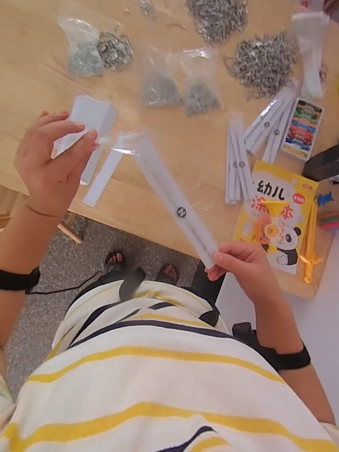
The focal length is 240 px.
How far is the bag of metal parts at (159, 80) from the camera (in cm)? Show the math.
Edge pixels: (152, 47), (152, 106)
True size ≈ 14.7 cm
Size in pixels = 106 − 47 = 59 px
Distance = focal length × true size / size in pixels = 240 × 14.7 / 59 = 59.8 cm
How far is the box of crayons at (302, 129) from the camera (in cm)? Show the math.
Edge pixels: (312, 102), (294, 156)
True size ≈ 15.5 cm
Size in pixels = √((312 − 294)² + (156 − 102)²) = 57 px
Distance = focal length × true size / size in pixels = 240 × 15.5 / 57 = 65.3 cm
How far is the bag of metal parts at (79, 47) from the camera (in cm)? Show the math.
Edge pixels: (75, 18), (88, 77)
True size ≈ 14.5 cm
Size in pixels = √((88 − 75)² + (77 − 18)²) = 60 px
Distance = focal length × true size / size in pixels = 240 × 14.5 / 60 = 58.0 cm
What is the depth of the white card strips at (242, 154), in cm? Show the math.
Edge pixels: (234, 118), (247, 200)
True size ≈ 21.9 cm
Size in pixels = √((247 − 234)² + (200 − 118)²) = 83 px
Distance = focal length × true size / size in pixels = 240 × 21.9 / 83 = 63.3 cm
